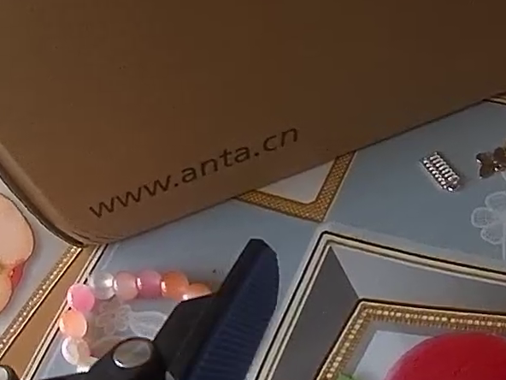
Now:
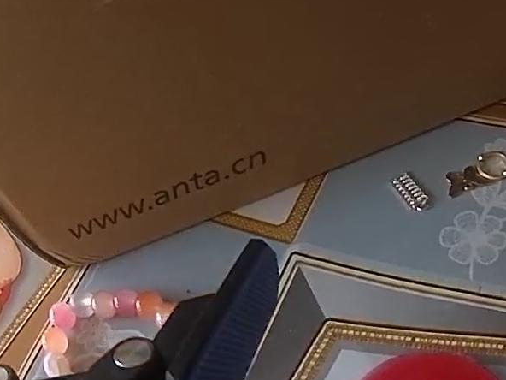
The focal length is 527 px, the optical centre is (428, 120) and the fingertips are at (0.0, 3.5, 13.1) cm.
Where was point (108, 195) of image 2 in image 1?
[132, 172]
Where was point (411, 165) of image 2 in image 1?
[441, 145]
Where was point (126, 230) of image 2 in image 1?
[150, 208]
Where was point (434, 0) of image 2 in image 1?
out of view
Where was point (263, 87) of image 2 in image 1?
[303, 63]
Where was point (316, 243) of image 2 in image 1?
[347, 222]
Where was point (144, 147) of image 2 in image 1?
[176, 122]
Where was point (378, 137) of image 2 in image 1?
[407, 116]
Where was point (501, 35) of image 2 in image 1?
out of view
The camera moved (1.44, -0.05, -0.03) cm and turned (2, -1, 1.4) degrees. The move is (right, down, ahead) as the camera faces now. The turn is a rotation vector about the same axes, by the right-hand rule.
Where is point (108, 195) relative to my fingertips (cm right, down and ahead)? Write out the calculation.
Match in image 1: (132, 172)
Lens distortion: too large to triangulate
Depth ≈ 14.2 cm
Right of the camera ≈ -10.0 cm
Down from the camera ≈ 2.4 cm
Offset = (right, down, depth) - fingertips = (-10.0, 2.4, 14.2) - (0.0, 3.5, 13.1) = (-10.0, -1.1, 1.1) cm
Would the fingertips close on that exact spot? no
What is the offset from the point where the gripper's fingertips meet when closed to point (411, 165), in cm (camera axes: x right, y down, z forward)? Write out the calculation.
Match in image 1: (441, 145)
Lens distortion: small
With the camera's turn undone = (441, 145) rotated by (-2, 1, -1.4) degrees = (451, 163)
Shift in x = 451 - 411 = 40 px
Pixels from centre = 451 - 428 = 23 px
Depth = (focal length · move right - pixels from centre · move ahead) / shift = (527 · 1.44 - 23 · (-0.03)) / 40 = (758.88 - (-0.69)) / 40 = 759.57 / 40 = 19.0 cm
Right of the camera = (x - centre x) · depth / focal length = (411 - 428) · 19.0 / 527 = -0.6 cm
Down from the camera = (y - centre y) · depth / focal length = (165 - 120) · 19.0 / 527 = 1.6 cm
Offset = (right, down, depth) - fingertips = (-0.6, 1.6, 19.0) - (0.0, 3.5, 13.1) = (-0.6, -1.9, 5.9) cm
Would the fingertips close on that exact spot? no
